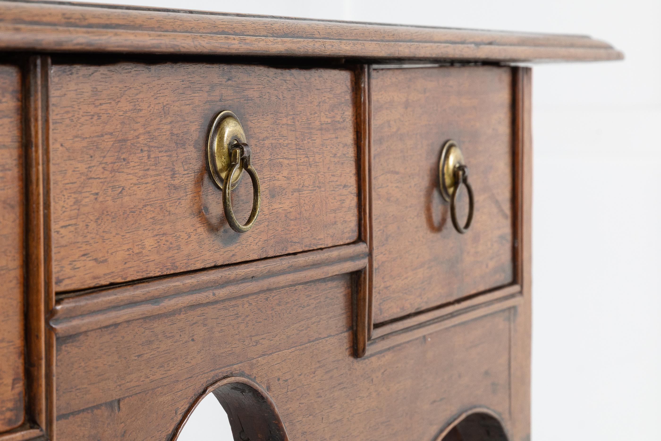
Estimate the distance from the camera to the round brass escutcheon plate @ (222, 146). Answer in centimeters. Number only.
54.4
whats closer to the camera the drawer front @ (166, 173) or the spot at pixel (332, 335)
drawer front @ (166, 173)
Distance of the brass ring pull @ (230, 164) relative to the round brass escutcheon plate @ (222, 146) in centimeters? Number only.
1.1
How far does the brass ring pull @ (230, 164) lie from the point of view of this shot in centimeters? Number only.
54.0
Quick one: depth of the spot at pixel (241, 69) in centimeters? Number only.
55.5
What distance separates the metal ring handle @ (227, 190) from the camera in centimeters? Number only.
53.4
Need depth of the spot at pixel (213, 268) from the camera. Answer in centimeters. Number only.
55.0
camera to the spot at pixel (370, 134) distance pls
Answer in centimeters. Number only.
62.2
